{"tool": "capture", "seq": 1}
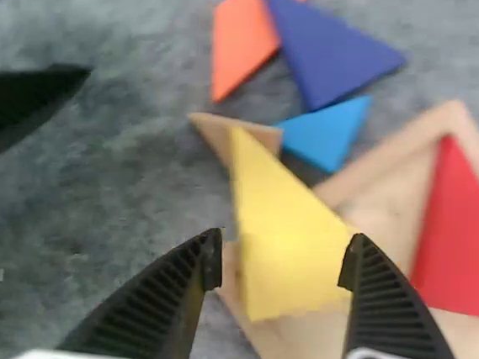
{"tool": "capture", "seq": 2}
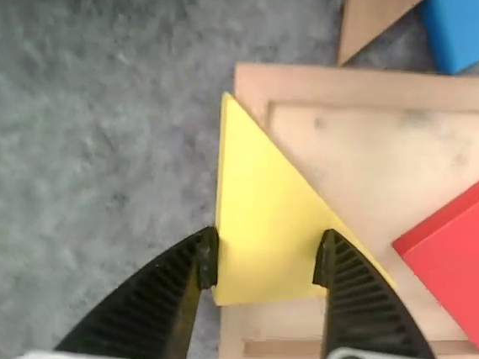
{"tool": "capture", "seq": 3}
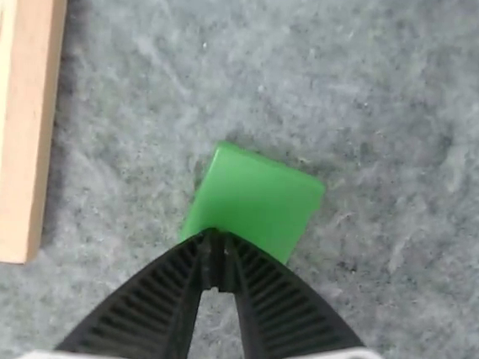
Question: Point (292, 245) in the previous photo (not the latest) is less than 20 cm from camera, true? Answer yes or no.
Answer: yes

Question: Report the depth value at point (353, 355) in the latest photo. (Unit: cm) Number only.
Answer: 7.6

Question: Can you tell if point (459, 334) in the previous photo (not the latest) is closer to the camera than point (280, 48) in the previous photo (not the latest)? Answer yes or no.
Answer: no

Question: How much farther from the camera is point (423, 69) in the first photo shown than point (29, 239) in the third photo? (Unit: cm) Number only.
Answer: 5.9

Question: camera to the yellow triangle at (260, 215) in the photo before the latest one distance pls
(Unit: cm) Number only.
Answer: 12.0

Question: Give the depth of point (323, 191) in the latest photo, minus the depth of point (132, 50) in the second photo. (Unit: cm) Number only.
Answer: 2.4

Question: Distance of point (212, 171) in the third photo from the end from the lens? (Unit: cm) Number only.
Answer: 15.3

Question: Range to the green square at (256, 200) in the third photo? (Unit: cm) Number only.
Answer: 11.7

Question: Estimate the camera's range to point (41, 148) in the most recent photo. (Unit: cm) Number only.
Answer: 10.8

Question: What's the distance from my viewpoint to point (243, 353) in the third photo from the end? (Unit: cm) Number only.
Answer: 15.6

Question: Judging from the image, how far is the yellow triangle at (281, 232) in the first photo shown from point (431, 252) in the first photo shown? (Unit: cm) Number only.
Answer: 6.6

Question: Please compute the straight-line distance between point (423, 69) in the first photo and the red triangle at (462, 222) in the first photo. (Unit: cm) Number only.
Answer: 6.8

